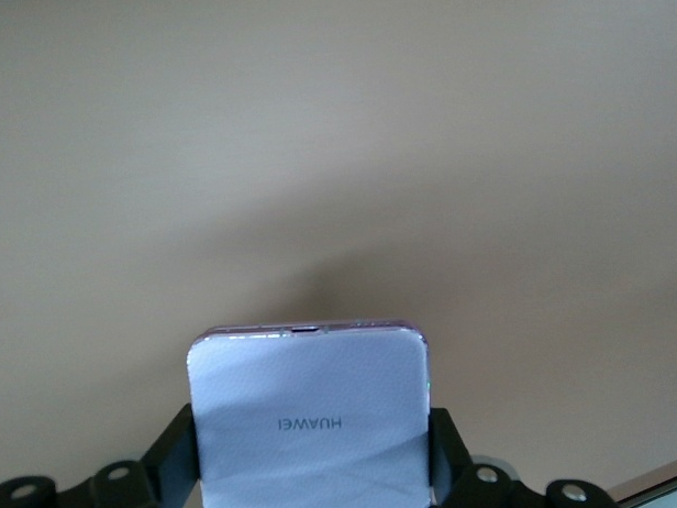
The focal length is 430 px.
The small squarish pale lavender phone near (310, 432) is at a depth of fourteen centimetres.
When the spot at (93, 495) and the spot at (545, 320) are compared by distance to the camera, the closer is the spot at (93, 495).
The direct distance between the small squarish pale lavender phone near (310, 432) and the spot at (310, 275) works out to eighteen centimetres.
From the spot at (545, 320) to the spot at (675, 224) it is thirteen centimetres.
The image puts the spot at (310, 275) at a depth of thirty-one centimetres.
